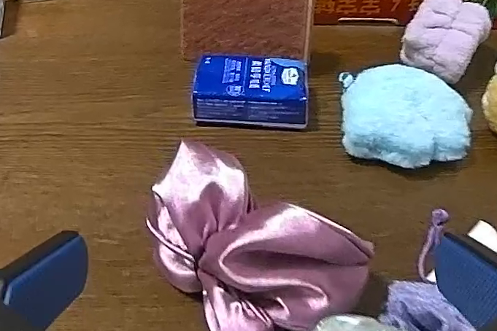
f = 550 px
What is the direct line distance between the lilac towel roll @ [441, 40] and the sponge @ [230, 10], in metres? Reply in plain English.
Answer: Approximately 0.161 m.
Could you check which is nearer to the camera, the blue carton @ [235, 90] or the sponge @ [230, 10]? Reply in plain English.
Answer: Pretty sure it's the blue carton.
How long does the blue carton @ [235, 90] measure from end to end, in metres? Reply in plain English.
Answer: I'd guess 0.073 m.
